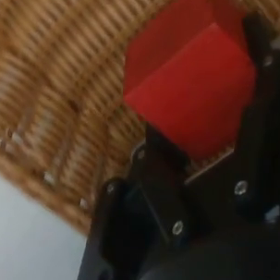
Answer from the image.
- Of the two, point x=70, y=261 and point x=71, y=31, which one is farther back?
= point x=70, y=261
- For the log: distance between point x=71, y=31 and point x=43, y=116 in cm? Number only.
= 4.6
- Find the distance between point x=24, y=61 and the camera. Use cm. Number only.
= 28.9
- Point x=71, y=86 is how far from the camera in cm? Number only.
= 30.0
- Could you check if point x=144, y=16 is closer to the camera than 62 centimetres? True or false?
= True
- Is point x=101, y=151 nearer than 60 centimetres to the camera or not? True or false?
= True
